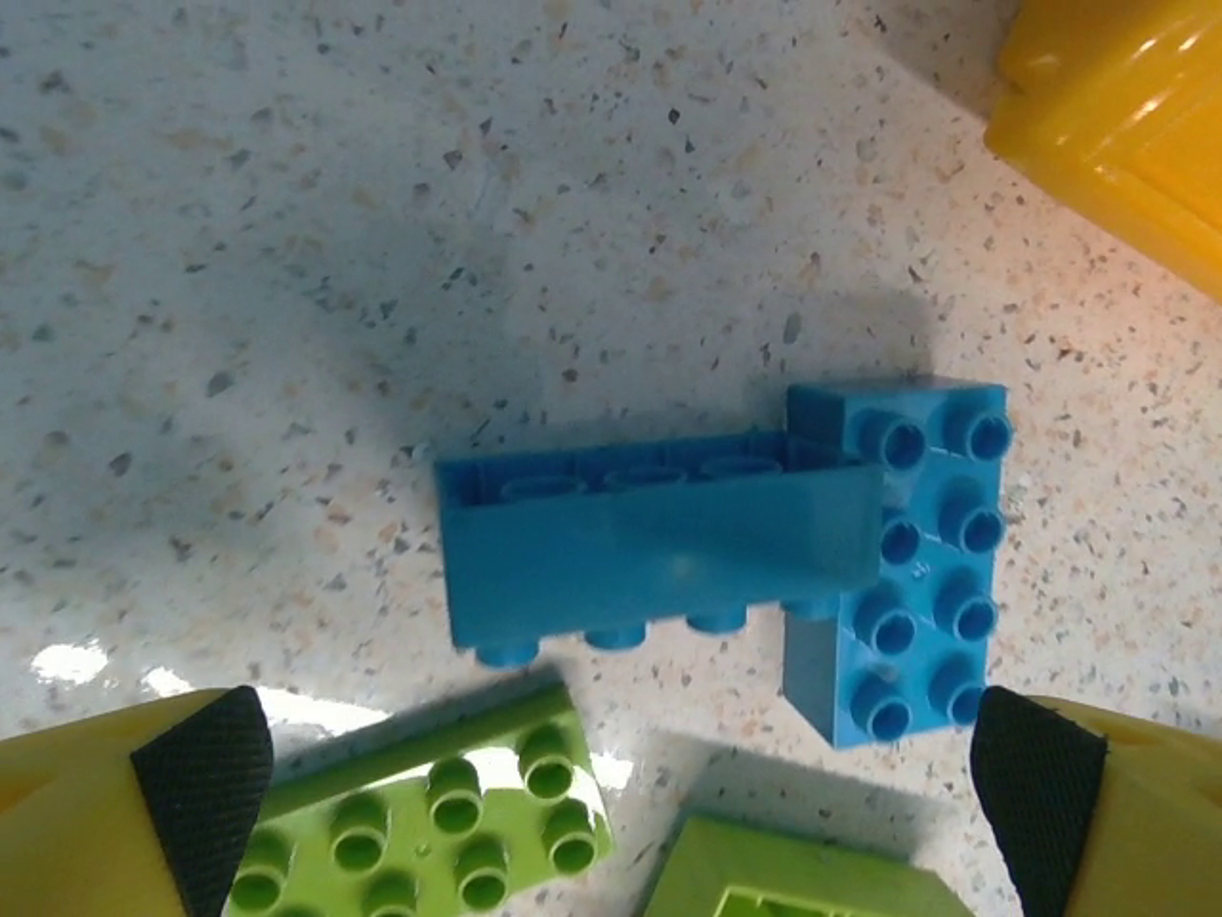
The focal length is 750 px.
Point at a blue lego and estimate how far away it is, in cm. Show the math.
Location: (596, 543)
Edges: (446, 567), (881, 526)
Size in the image = √((881 − 446)² + (567 − 526)²) = 437 px
True size ≈ 6.3 cm
Depth = focal length × true size ÷ size in the image = 750 × 6.3 ÷ 437 = 10.8 cm
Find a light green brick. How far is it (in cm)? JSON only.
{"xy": [461, 816], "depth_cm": 12.4}
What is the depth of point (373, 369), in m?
0.117
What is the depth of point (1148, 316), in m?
0.153
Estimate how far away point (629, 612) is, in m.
0.102
